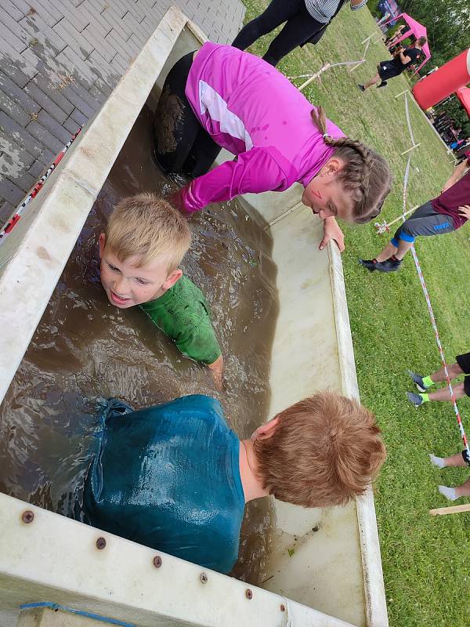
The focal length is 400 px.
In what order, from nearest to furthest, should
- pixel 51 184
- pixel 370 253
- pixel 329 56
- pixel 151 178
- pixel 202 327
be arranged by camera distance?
pixel 51 184, pixel 202 327, pixel 151 178, pixel 370 253, pixel 329 56

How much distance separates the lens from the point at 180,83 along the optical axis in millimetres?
2957

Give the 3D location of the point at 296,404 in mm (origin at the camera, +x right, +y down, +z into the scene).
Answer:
(298, 442, 1951)

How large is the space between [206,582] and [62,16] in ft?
17.2

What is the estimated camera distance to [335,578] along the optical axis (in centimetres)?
231

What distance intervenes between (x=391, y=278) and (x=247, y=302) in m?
3.58

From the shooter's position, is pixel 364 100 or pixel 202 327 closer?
pixel 202 327

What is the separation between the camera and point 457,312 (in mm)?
7906

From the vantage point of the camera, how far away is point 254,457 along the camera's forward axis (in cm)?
193

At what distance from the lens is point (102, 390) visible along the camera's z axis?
2.12 m

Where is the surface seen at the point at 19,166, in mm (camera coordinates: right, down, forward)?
(-1655, -1130, 3100)

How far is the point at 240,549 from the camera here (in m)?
2.46

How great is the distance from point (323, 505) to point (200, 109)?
2643 millimetres

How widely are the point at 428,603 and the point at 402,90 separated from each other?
1604 cm

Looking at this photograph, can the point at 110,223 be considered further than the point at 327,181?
No

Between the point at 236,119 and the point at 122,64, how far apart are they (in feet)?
8.96

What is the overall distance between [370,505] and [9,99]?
159 inches

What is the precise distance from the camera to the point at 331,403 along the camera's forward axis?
6.13 feet

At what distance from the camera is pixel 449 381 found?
16.5 feet

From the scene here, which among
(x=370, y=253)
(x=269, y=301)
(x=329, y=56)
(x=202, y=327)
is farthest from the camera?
(x=329, y=56)

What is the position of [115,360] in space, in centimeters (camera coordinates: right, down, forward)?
(-66, 26, 224)

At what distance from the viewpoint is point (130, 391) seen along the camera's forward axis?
2291 mm

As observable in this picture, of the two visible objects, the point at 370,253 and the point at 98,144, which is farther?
the point at 370,253
